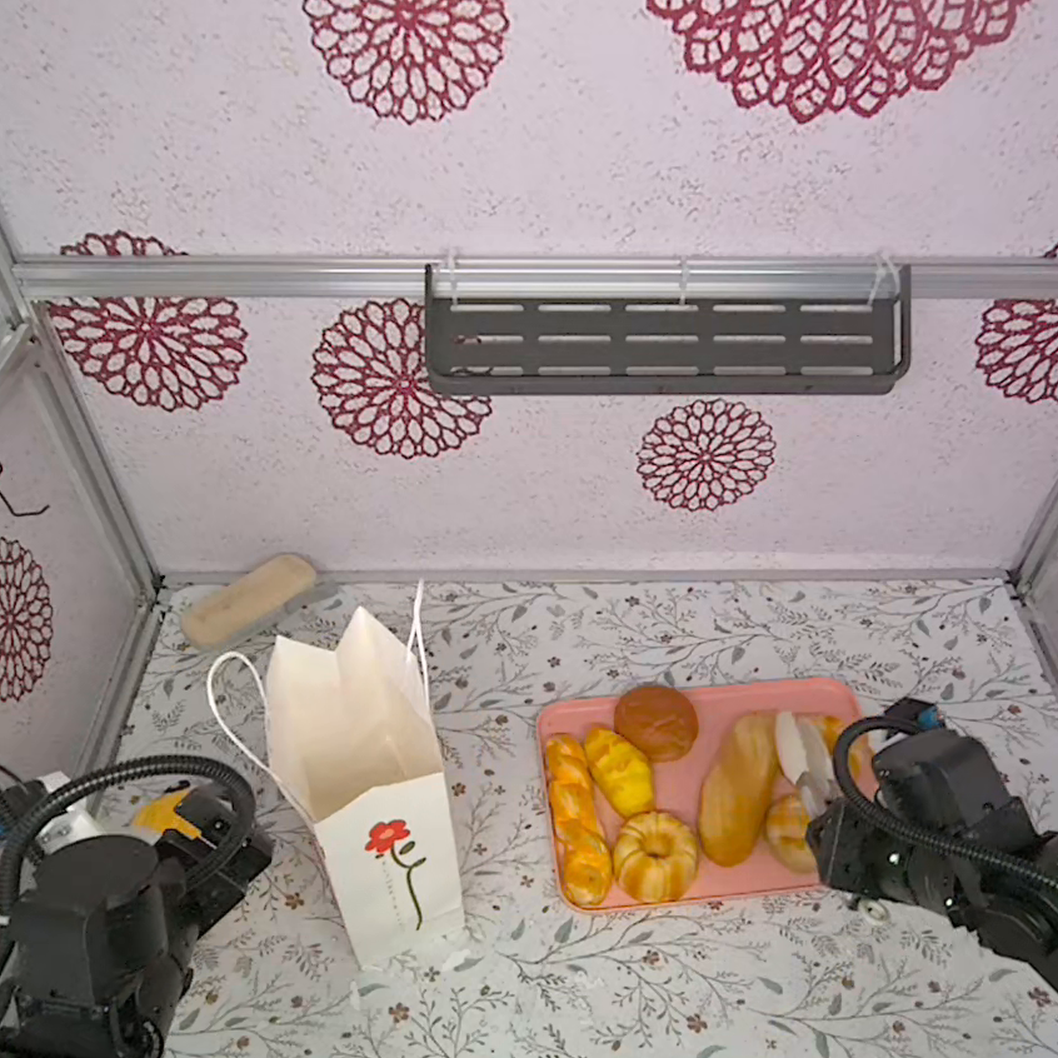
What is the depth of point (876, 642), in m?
1.18
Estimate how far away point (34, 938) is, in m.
0.45
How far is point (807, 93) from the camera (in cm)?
83.2
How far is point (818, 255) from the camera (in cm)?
95.0
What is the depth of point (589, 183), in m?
0.89
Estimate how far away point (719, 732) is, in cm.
106.2
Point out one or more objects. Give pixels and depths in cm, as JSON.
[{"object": "short twisted fake bread", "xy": [623, 770], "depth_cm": 100.6}]
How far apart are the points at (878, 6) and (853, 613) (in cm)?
65.6
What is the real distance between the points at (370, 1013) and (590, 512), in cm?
66.6
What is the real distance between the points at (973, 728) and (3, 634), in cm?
107.5
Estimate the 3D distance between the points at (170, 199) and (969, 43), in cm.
74.3
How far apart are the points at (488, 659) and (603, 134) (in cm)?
58.5
